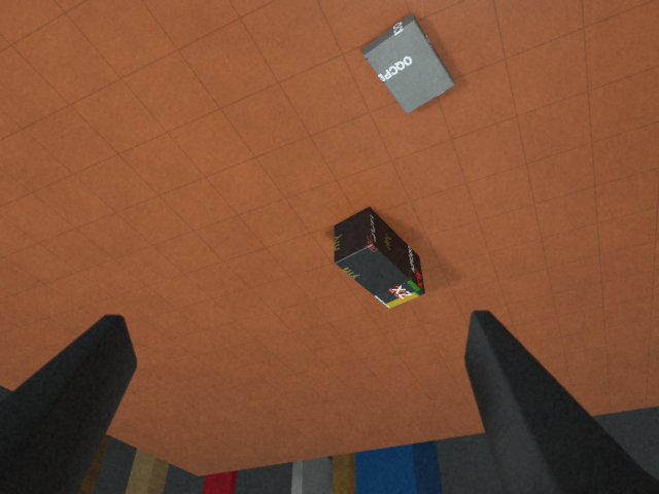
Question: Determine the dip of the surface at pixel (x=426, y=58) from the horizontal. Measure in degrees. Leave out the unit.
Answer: 0

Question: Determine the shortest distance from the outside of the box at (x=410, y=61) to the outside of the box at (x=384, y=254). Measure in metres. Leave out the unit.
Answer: 0.11

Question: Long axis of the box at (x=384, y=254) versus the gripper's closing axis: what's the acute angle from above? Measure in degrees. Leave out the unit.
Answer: 54

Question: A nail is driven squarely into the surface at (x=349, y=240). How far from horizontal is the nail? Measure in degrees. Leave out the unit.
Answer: 0

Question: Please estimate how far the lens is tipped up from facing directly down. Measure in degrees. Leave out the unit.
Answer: 48

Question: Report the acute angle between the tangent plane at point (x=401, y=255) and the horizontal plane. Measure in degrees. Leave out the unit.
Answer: 90

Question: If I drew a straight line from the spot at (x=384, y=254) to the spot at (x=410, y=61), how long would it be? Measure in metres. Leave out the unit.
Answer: 0.16

